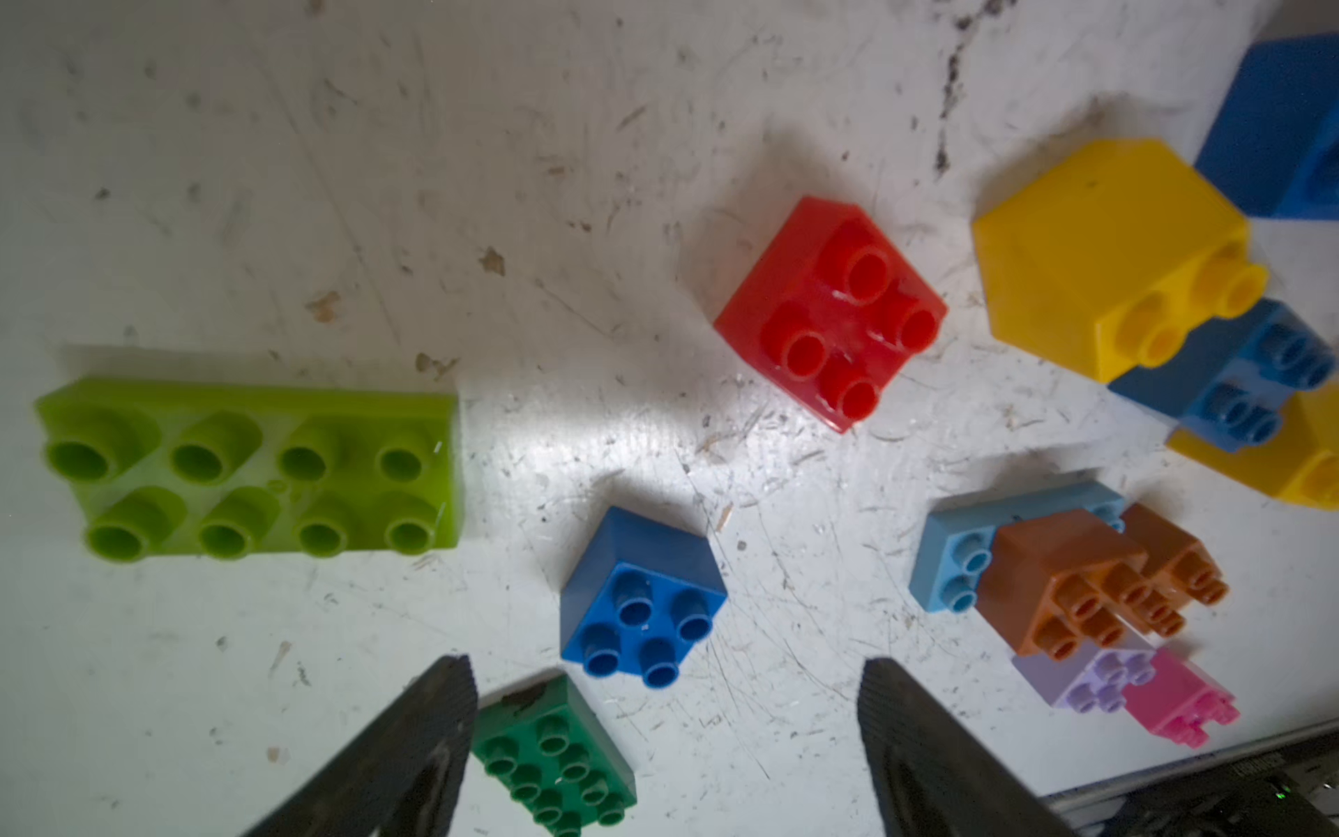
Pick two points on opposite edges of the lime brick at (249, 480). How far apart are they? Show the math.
Real span ≈ 2.9 cm
Edges: (247, 387), (252, 552)
Span in the image = √((252 − 247)² + (552 − 387)²) = 165 px
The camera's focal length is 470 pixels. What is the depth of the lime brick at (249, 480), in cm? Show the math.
Distance from the camera = focal length × real span ÷ span in the image = 470 × 2.9 ÷ 165 = 8.3 cm
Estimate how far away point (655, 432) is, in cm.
11.3
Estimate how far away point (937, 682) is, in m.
0.190
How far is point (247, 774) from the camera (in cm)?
13.5
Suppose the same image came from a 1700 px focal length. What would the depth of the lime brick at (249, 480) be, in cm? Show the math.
Distance from the camera = focal length × real span ÷ span in the image = 1700 × 2.9 ÷ 165 = 29.9 cm
